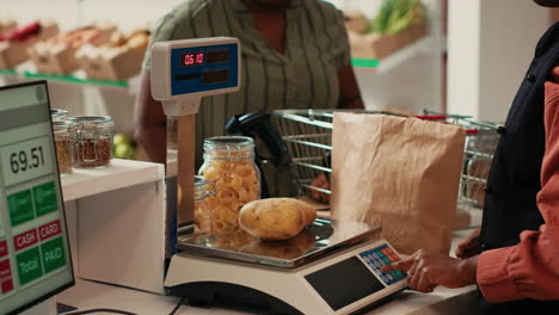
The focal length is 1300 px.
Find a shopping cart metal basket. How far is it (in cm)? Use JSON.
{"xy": [319, 148], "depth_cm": 298.9}
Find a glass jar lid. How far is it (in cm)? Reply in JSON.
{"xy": [229, 147], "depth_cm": 242.9}
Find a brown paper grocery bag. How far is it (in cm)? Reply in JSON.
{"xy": [398, 177], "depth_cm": 247.3}
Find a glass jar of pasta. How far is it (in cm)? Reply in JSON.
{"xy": [229, 178], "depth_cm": 243.8}
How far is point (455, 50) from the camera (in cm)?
407.9
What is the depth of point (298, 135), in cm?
278.9
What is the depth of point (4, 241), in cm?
194.9
